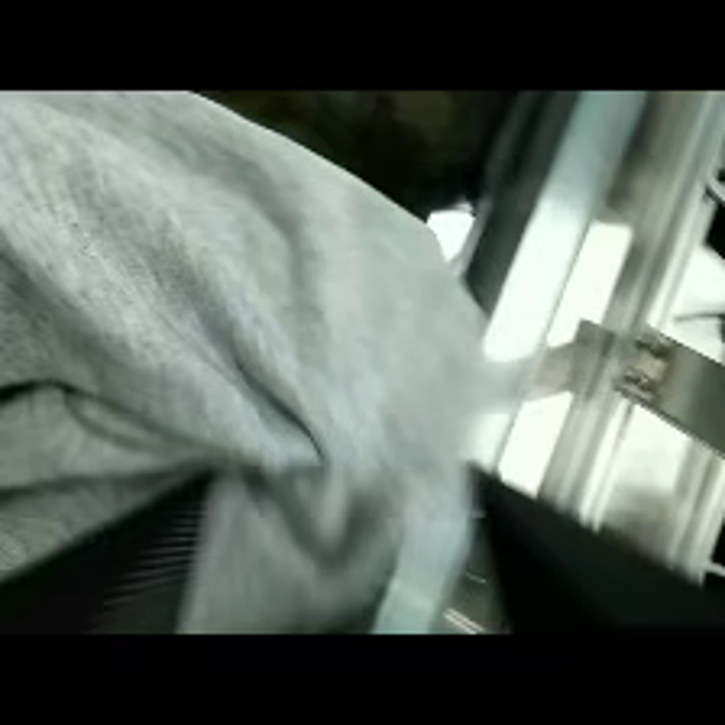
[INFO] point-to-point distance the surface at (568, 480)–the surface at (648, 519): 7.5 cm.
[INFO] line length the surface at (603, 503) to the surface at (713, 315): 13.8 cm.
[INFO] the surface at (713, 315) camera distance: 46.3 cm.
